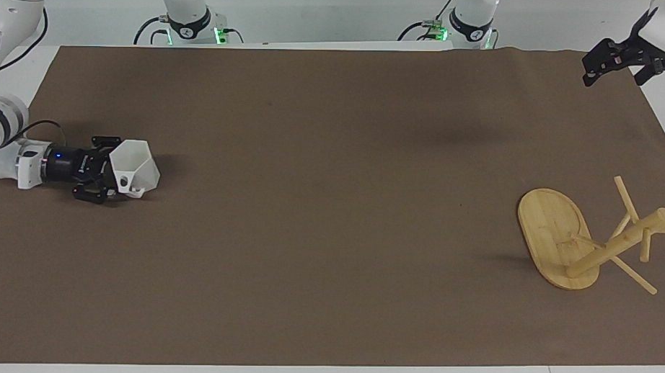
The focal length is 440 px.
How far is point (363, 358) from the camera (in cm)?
78.7
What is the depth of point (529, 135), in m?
1.077
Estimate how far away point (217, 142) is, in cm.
105.4
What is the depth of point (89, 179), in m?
0.914
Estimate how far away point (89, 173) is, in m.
0.914
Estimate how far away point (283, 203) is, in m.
0.965
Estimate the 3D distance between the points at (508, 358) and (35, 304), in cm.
87.4
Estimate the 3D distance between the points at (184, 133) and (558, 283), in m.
0.872
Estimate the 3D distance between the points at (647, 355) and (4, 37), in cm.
126.8
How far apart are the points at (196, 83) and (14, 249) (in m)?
0.540
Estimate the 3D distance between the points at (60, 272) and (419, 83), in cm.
92.2
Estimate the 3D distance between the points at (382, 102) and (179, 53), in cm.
57.5
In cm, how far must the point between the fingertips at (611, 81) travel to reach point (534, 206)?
31.7
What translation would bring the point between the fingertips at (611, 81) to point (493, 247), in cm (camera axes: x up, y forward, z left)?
-32.4, 15.0, 14.7
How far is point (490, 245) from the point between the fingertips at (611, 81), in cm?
38.8
